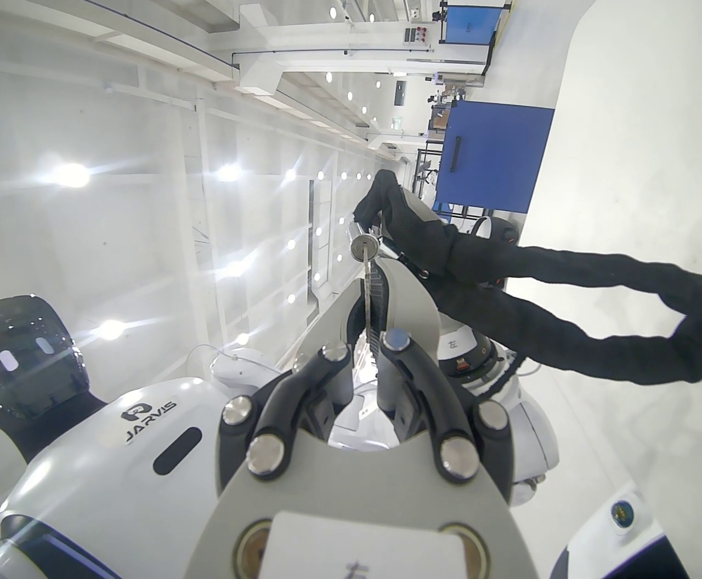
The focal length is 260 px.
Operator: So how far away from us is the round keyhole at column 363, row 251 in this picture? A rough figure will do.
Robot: That's 14 cm.
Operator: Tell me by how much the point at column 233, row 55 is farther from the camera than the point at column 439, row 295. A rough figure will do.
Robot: The gap is 317 cm.
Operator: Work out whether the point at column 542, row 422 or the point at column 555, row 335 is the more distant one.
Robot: The point at column 542, row 422 is further away.
